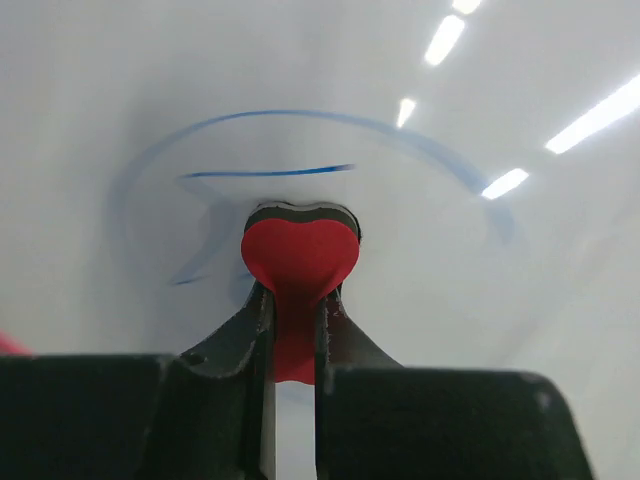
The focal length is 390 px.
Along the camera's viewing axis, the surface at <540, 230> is 14.7cm out.
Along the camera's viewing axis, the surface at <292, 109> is 12.9cm out.
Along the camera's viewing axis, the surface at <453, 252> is 15.2cm out.
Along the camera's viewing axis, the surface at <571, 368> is 18.2cm out.
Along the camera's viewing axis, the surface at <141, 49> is 12.0cm out.
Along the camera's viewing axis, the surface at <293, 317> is 13.0cm out.
